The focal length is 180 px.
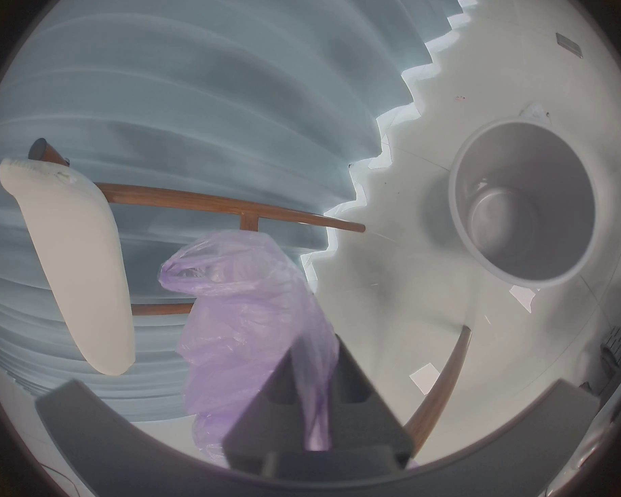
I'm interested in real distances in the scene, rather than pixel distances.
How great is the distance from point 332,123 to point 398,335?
1.999 ft

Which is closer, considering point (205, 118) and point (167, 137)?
point (167, 137)

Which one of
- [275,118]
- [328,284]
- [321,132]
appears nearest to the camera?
[275,118]

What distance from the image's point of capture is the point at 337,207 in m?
0.672

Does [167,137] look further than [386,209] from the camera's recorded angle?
No

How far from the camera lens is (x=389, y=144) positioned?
513 mm

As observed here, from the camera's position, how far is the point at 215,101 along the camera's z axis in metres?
0.274

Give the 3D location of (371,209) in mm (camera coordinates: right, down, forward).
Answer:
(205, -130, 568)

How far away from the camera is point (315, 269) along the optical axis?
75.2 centimetres

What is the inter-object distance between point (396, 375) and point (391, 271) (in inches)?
12.93

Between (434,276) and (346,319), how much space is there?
33.9 centimetres

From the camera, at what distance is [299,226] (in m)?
0.591

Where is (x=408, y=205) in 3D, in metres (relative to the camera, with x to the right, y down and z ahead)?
(0.288, -0.127, 0.468)

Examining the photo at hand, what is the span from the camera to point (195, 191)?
0.380m

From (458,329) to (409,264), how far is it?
8.62 inches

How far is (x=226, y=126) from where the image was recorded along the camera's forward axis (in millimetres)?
289

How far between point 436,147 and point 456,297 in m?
0.417

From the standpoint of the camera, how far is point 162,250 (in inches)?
15.60

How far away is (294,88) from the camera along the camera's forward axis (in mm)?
269

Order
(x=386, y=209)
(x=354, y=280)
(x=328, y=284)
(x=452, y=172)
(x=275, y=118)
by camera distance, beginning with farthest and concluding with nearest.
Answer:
1. (x=328, y=284)
2. (x=354, y=280)
3. (x=386, y=209)
4. (x=275, y=118)
5. (x=452, y=172)

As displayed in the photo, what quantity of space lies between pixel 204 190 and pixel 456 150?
68.3 cm

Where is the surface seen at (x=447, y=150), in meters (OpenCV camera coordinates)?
(0.384, -0.274, 0.371)

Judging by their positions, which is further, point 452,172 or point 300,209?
point 300,209
